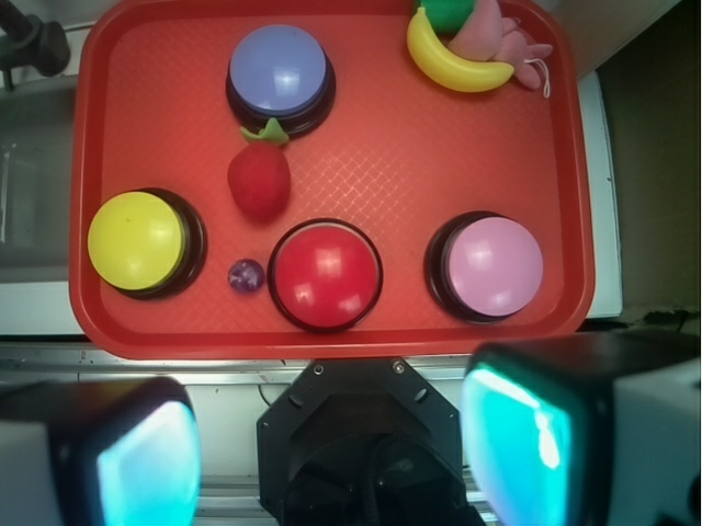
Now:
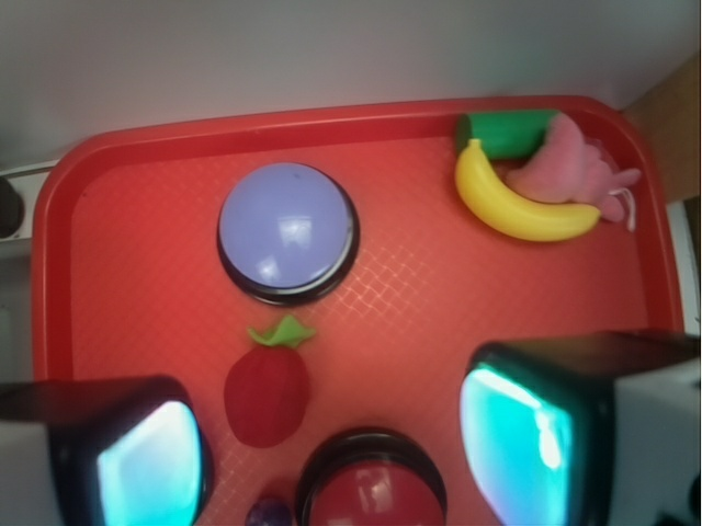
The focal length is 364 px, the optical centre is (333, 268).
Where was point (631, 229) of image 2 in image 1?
[546, 97]
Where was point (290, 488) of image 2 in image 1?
[267, 264]
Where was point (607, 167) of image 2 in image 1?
[521, 36]
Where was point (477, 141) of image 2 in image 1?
[423, 9]
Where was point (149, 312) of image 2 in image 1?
[167, 129]
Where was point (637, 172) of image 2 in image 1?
[550, 47]
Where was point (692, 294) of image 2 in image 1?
[600, 156]
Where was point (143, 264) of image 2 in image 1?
[164, 93]
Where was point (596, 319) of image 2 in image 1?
[512, 161]
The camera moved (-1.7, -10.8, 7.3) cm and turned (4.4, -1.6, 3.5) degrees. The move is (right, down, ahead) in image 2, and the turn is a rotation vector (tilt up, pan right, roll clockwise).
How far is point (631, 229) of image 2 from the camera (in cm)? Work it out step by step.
Same point in image 1: (546, 97)
Lens distortion: too large to triangulate
Estimated depth ≈ 22.8 cm
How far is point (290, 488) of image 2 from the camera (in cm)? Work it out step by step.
Same point in image 1: (267, 264)
Lens distortion: small
With the camera's turn undone = (267, 264) rotated by (-4.4, 1.6, -3.5) degrees = (278, 296)
Parallax in y = 296 - 488 = -192 px
Pixels from centre = 296 - 268 = 28 px
Depth = (focal length × move down - pixels from centre × move ahead) / parallax = (364 × (-10.8) - 28 × 7.3) / (-192) = (-3931.2 - 204.4) / (-192) = -4135.6 / (-192) = 21.5 cm
